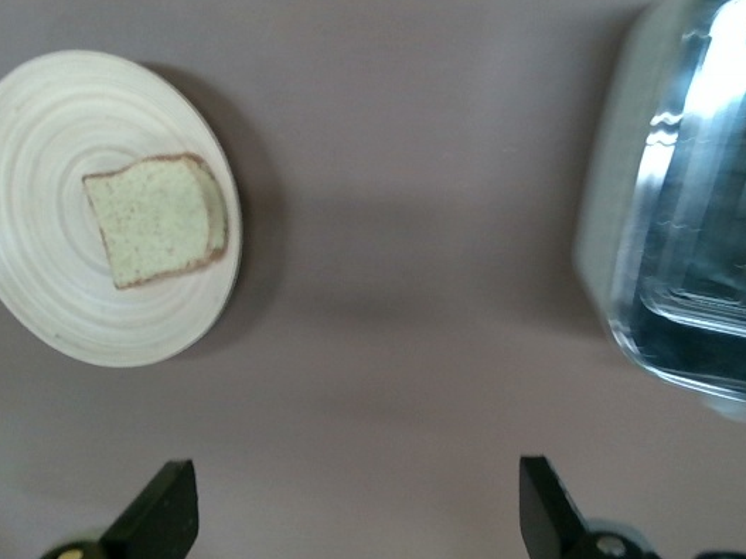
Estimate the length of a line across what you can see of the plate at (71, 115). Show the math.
Physical size ~ 30.1 cm
Edge pixels: (11, 74), (191, 343)
Apparent size = sqrt((191 - 11)**2 + (343 - 74)**2) = 324 px
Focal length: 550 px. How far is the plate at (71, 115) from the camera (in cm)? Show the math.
Distance = focal length * physical size / apparent size = 550 * 30.1 / 324 = 51.1 cm
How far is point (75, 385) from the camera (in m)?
0.629
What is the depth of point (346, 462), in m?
0.579
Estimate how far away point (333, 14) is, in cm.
47.6
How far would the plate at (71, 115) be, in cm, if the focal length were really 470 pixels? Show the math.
Distance = focal length * physical size / apparent size = 470 * 30.1 / 324 = 43.7 cm
